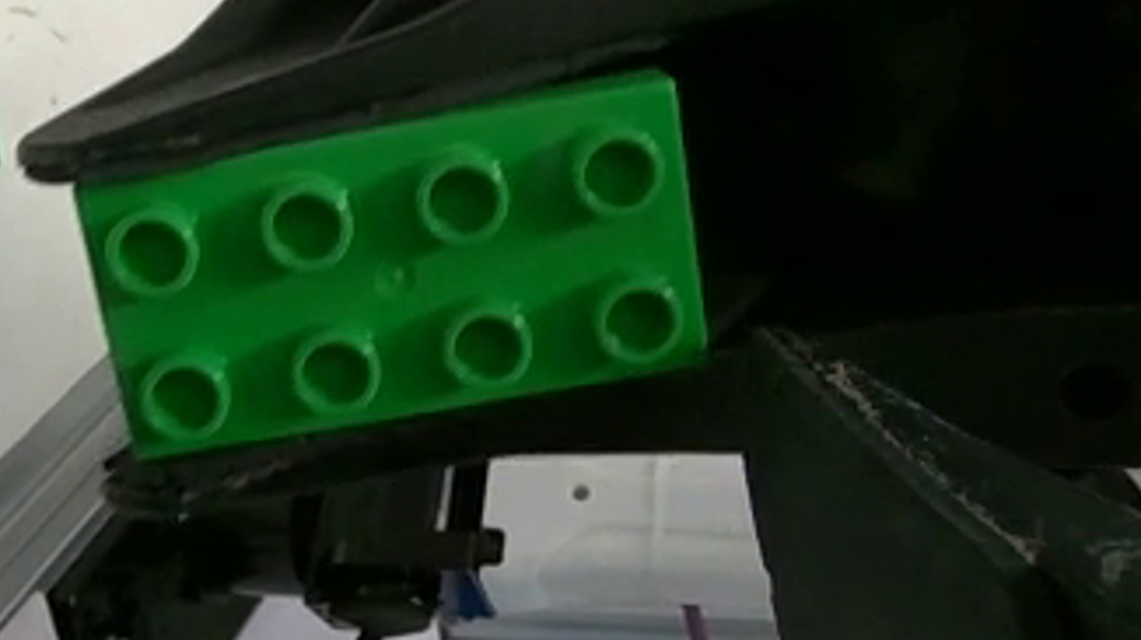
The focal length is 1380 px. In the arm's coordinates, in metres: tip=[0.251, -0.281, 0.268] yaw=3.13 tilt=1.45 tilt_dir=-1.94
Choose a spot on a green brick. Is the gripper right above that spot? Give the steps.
Green brick: pixel (400, 267)
Where the gripper would land: (355, 356)
Gap right in the image ≈ -0.007 m, after correcting for the viewing angle (in raw pixels, the point is right of the landing spot)
Gap up in the image ≈ 0.008 m
Image right, in the arm's axes = (cos(yaw), sin(yaw)) = (cos(3.13), sin(3.13)) = (-1.000, 0.012)
Image up, in the arm's axes = (-sin(yaw), cos(yaw)) = (-0.012, -1.000)
Move = gap right × image right + gap up × image up = -0.007 × (-1.000, 0.012) + 0.008 × (-0.012, -1.000) = (0.007, -0.008) m
Target = tip + move = (0.251, -0.281) + (0.007, -0.008) = (0.258, -0.289) m
Distance to move = √(0.007² + (-0.008)²) = 0.011 m
Lined up (within 0.02 m)? 0.011 < 0.02, so yes
